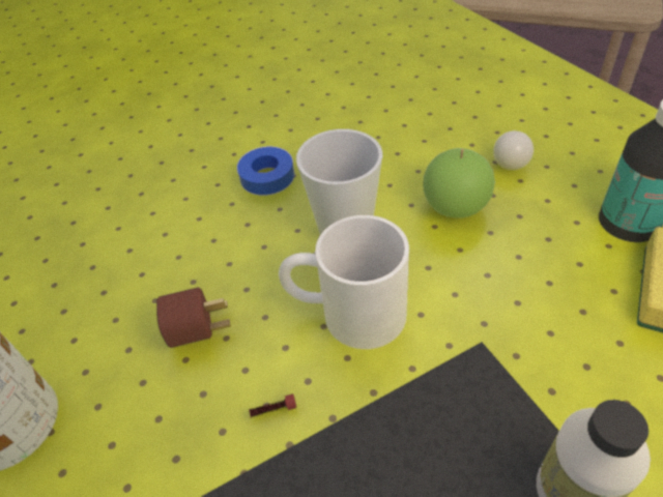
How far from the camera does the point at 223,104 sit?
0.776m

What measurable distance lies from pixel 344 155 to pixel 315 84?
0.857 ft

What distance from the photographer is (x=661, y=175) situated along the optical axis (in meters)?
0.492

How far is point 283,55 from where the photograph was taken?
85.1 centimetres

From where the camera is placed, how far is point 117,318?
544 mm

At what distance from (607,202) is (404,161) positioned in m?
0.224

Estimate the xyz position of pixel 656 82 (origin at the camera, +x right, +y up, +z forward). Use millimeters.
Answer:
(1019, 521, 1762)

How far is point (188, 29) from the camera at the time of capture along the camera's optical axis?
930 mm

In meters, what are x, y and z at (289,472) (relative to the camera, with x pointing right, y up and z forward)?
(-0.032, -0.171, 0.431)

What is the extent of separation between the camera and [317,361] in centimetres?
49.5

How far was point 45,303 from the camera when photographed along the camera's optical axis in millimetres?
563

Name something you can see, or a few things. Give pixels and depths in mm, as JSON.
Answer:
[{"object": "bottle", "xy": [652, 172], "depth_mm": 494}, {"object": "ball", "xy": [513, 150], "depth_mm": 610}, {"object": "mug", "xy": [357, 260], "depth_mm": 520}]

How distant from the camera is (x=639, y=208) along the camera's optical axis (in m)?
0.525

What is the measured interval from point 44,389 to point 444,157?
417 millimetres
